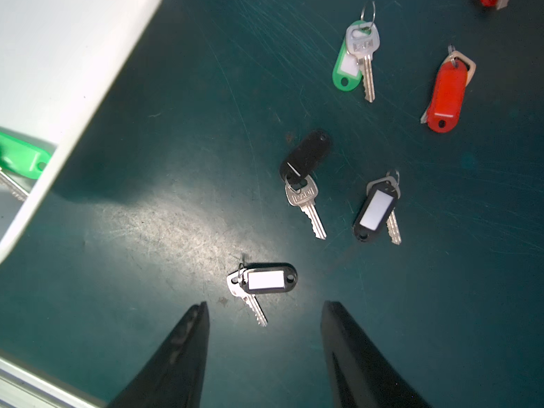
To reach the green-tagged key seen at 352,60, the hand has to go right.
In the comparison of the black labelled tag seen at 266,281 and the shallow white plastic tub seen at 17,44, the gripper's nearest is the black labelled tag.
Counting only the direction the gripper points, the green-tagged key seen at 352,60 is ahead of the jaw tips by 0.14 meters.
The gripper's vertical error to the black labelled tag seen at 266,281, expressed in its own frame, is 0.06 meters down.
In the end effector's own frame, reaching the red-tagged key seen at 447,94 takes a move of 0.14 meters right, 0.07 meters up and 0.13 meters forward.
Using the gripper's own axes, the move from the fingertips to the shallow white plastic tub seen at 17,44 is 0.18 meters left, 0.10 meters up and 0.14 meters forward.
